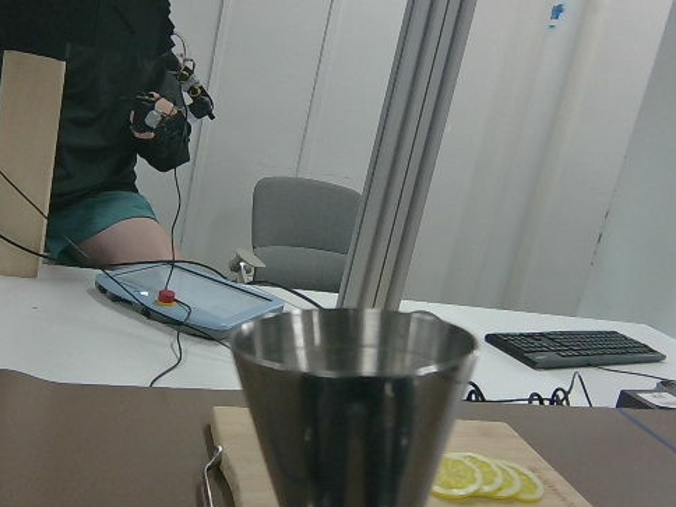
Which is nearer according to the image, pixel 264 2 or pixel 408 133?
pixel 408 133

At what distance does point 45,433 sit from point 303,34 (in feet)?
7.26

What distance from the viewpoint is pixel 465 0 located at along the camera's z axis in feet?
2.08

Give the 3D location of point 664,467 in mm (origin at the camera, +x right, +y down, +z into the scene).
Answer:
(364, 239, 752)

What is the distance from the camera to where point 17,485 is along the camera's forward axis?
0.47 m

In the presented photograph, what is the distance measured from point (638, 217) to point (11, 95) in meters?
2.18

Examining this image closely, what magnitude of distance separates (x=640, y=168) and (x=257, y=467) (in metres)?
2.25

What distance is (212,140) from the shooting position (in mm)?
2499

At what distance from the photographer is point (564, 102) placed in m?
2.60

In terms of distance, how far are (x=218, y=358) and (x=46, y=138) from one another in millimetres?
499

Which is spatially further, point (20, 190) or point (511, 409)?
point (20, 190)

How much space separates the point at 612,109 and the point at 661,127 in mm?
178

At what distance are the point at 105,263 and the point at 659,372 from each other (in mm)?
1231

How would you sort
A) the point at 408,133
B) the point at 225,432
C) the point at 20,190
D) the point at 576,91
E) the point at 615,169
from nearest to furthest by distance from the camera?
the point at 225,432 → the point at 408,133 → the point at 20,190 → the point at 615,169 → the point at 576,91

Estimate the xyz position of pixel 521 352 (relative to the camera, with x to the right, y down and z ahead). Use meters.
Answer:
(0.363, 0.196, 1.317)

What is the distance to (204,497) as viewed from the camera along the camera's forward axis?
507mm

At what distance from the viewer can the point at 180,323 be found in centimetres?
105.8

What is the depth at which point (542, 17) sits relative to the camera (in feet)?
9.17

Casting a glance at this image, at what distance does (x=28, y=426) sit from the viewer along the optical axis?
0.54m

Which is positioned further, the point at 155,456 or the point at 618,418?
the point at 618,418

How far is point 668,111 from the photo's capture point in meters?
2.37

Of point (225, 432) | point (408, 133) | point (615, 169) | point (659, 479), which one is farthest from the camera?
point (615, 169)

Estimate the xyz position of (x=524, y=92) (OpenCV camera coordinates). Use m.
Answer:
(0.779, -0.673, 2.756)
